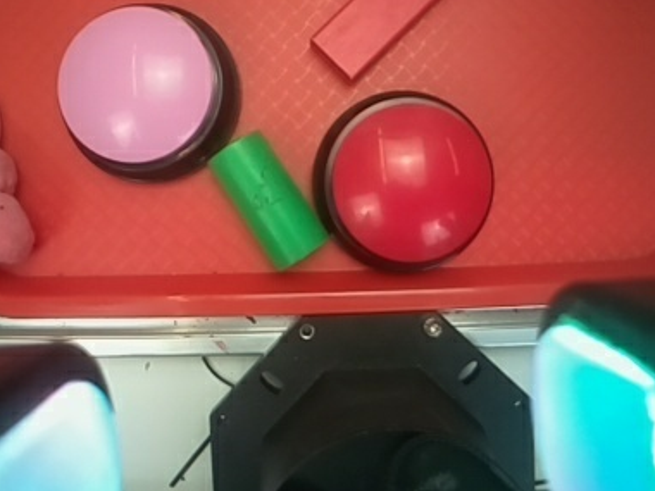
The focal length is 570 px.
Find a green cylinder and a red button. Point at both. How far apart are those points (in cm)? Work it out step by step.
Green cylinder: pixel (268, 198), depth ≈ 26.0 cm
Red button: pixel (409, 180), depth ≈ 25.0 cm
Offset in the image plane ≈ 6.4 cm
Depth offset = 26.0 - 25.0 = 1.0 cm
Distance = √(offset in the image plane² + depth offset²) = √(6.4² + 1.0²) = 6.5 cm
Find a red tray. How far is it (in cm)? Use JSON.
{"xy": [616, 147], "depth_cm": 28.9}
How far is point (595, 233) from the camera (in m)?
0.286
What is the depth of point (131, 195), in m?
0.283
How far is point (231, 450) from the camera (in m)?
0.261
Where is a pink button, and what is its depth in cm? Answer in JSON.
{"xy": [140, 85], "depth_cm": 25.0}
